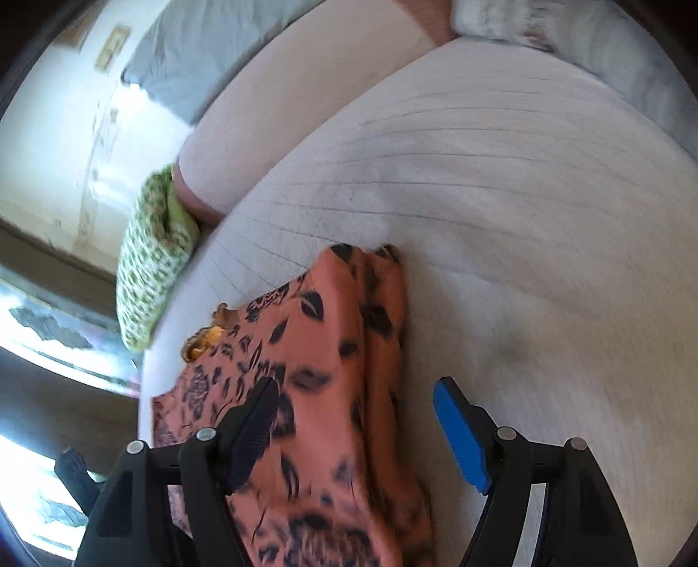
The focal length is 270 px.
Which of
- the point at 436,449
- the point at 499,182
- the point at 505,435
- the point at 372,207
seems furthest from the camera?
the point at 372,207

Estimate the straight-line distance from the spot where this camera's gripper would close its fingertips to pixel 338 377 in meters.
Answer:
0.030

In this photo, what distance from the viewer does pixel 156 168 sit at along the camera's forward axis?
0.715m

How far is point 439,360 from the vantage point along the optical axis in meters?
0.166

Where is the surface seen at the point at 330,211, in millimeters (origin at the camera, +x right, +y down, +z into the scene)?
(-27, -105, 301)

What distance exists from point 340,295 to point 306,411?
0.261 ft

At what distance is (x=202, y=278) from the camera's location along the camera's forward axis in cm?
53.5

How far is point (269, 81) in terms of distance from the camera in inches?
15.56

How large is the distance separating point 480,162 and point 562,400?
19.5cm

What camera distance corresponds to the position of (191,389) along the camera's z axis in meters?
0.325

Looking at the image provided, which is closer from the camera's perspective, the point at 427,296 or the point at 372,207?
the point at 427,296

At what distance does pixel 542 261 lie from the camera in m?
0.139

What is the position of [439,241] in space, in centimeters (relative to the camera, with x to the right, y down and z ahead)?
(6.6, -4.6, 19.5)

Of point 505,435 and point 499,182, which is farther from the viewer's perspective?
point 499,182

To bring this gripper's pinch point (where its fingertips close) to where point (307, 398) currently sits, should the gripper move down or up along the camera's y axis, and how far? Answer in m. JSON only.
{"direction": "down", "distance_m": 0.026}

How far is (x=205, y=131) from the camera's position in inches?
18.89

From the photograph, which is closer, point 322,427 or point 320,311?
point 322,427

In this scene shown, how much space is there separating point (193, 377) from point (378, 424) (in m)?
0.312

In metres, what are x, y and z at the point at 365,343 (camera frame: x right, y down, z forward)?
(0.008, 0.026, 0.168)

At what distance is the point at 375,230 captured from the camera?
24.3 centimetres

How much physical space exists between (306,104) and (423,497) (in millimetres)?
609

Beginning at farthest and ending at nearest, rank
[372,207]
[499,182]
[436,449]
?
[372,207], [499,182], [436,449]

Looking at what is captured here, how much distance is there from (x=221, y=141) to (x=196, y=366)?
1.618 feet

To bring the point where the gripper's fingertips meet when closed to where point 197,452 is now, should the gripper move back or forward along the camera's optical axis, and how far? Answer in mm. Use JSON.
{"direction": "back", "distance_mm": 70}

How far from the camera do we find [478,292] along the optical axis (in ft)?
0.536

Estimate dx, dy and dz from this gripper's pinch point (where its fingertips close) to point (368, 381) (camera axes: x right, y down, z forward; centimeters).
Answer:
(0.8, 1.2, 2.7)

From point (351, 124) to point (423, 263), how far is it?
1.000ft
